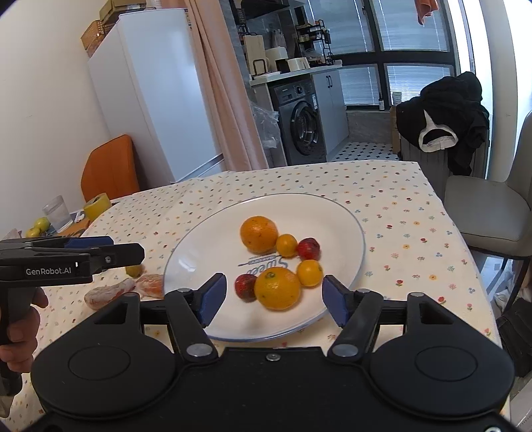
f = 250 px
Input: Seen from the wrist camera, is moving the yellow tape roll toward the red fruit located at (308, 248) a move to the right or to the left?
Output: right
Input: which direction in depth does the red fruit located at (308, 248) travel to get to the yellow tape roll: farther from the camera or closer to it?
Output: farther
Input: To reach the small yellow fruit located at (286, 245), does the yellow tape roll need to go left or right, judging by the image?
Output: right
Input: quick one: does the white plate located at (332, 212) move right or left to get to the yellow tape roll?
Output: left
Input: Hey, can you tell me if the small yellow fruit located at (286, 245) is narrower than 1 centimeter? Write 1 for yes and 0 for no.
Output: 0
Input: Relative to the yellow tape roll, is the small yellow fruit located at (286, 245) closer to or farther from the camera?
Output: closer
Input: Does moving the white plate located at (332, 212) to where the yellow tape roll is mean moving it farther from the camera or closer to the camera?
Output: farther
